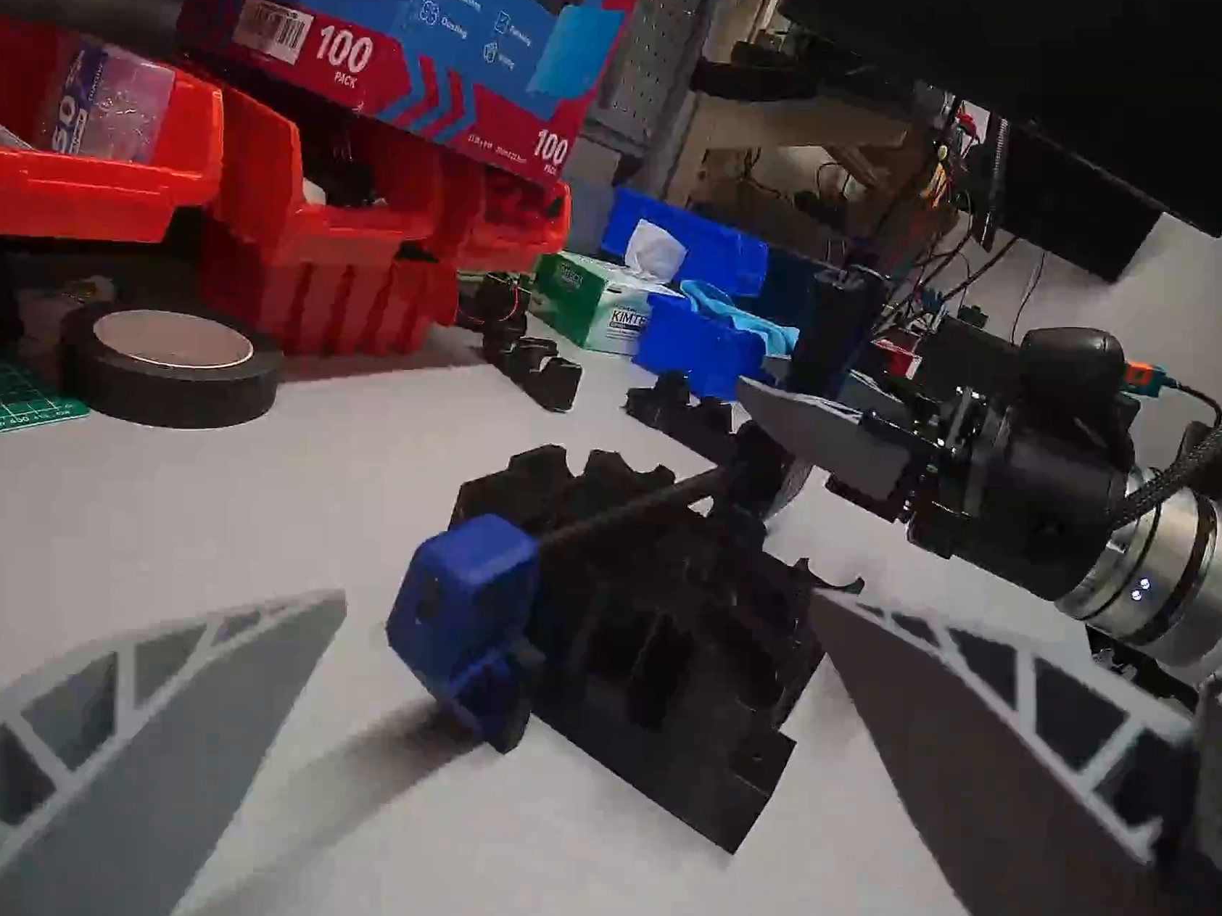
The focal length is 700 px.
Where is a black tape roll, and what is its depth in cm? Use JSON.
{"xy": [143, 365], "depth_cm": 31.1}
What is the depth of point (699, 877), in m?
0.191
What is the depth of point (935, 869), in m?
0.217
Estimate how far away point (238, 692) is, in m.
0.084
